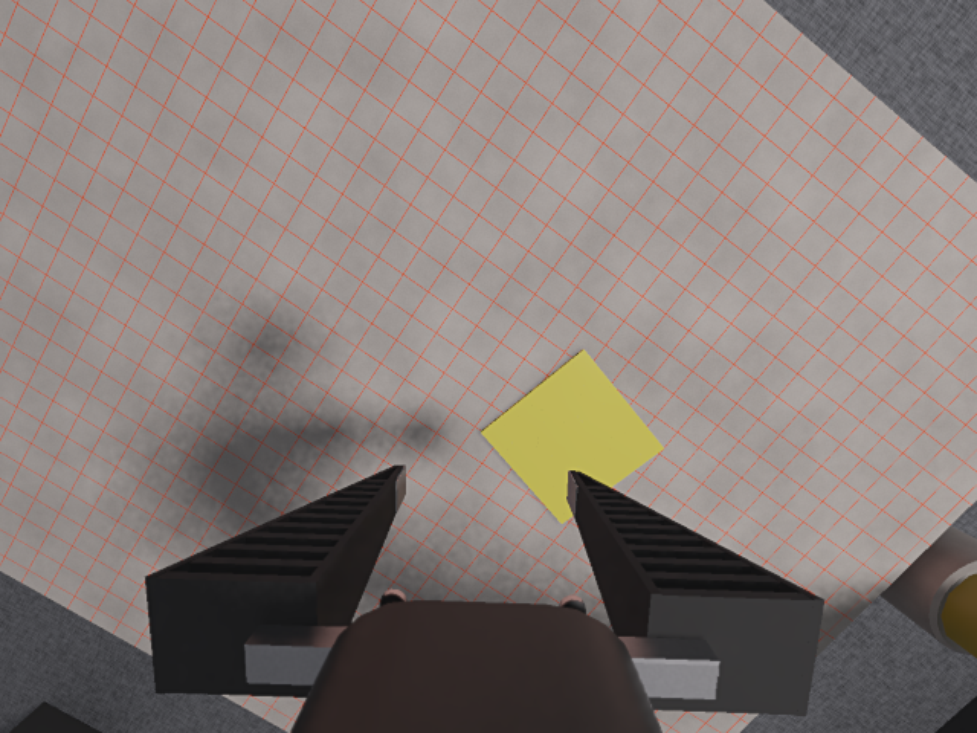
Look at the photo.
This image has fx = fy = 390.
Question: Does the tile lie on the left-hand or right-hand side of the gripper? Return JSON.
Answer: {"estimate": "right"}

Question: Distance, please: fingertips to point [774, 71]. Measure in metres. Return JSON.
Answer: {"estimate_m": 0.331}

Question: Sideways move to line up with point [864, 512], please. Measure in metres. Return JSON. Use signs: + is right.
Answer: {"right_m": 0.307}

Question: In the wrist camera image, what side-to-side and up-down translation aligns the tool tip with point [52, 209] in metres? Return JSON. Positive means right and down.
Answer: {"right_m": -0.322, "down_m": -0.145}

Question: I need the approach-axis distance from the fingertips to the tile. Measure in metres. Return JSON.
Answer: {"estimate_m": 0.143}

Question: How far should I advance the hand so its fingertips are level with point [864, 512] in metres? Return JSON.
Answer: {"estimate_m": 0.149}

Question: Please tell me how far I should go up or down in the tool frame to center on point [864, 512]. Measure in metres. Return JSON. Use signs: + is down.
Answer: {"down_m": 0.091}

